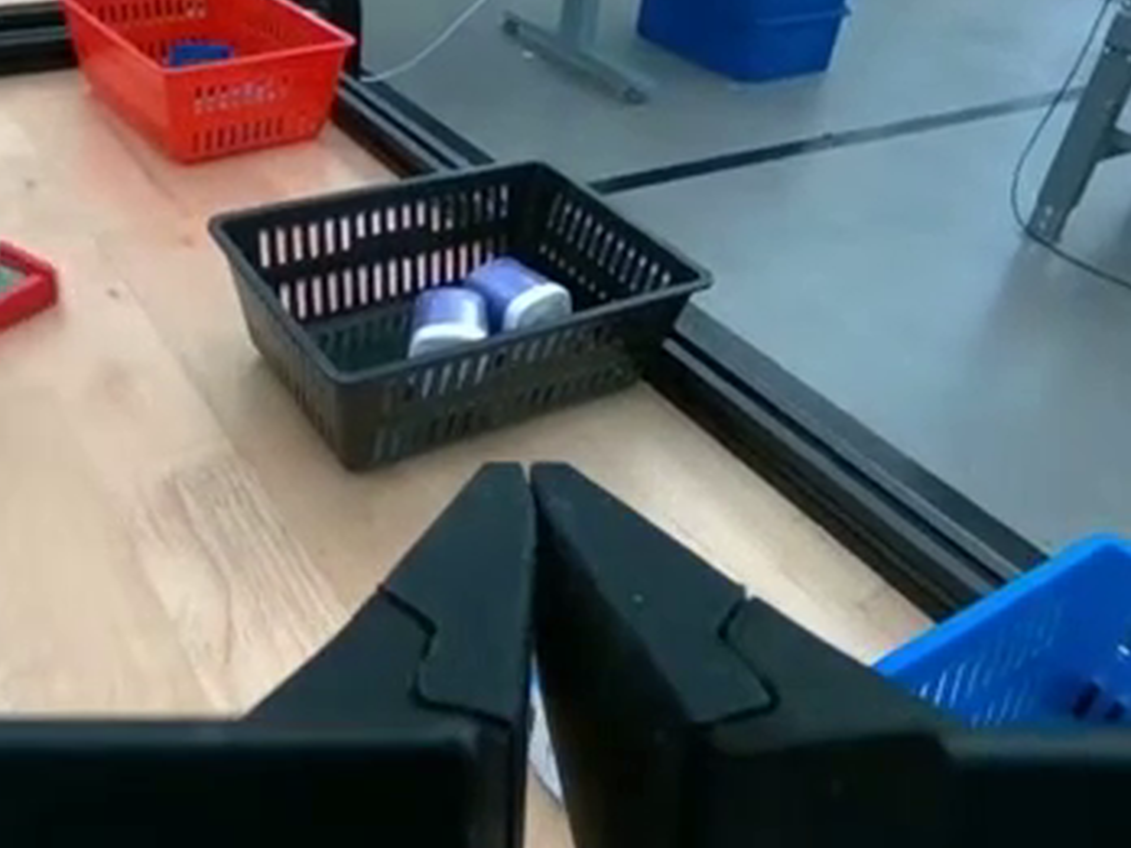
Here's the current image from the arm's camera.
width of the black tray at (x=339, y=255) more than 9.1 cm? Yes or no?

Yes.

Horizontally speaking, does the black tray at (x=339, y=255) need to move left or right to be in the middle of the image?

right

